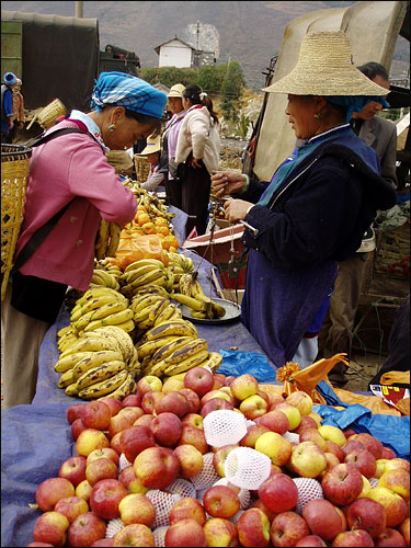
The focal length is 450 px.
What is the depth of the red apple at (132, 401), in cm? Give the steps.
Opposite edges: (122, 401), (141, 401)
Real span ≈ 6.9 cm
Span in the image = 141 − 122 = 19 px
Depth = focal length × real span / span in the image = 450 × 6.9 / 19 = 163.4 cm
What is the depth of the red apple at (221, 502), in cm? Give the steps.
Opposite edges: (202, 502), (240, 502)
Real span ≈ 9.7 cm
Span in the image = 240 − 202 = 38 px
Depth = focal length × real span / span in the image = 450 × 9.7 / 38 = 114.9 cm
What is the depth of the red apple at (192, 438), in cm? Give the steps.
Opposite edges: (180, 436), (209, 448)
Real span ≈ 9.4 cm
Span in the image = √((209 − 180)² + (448 − 436)²) = 31 px
Depth = focal length × real span / span in the image = 450 × 9.4 / 31 = 136.5 cm
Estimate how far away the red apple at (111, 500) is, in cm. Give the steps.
Opposite edges: (108, 479), (108, 521)
Real span ≈ 11.1 cm
Span in the image = 521 − 479 = 42 px
Depth = focal length × real span / span in the image = 450 × 11.1 / 42 = 118.9 cm
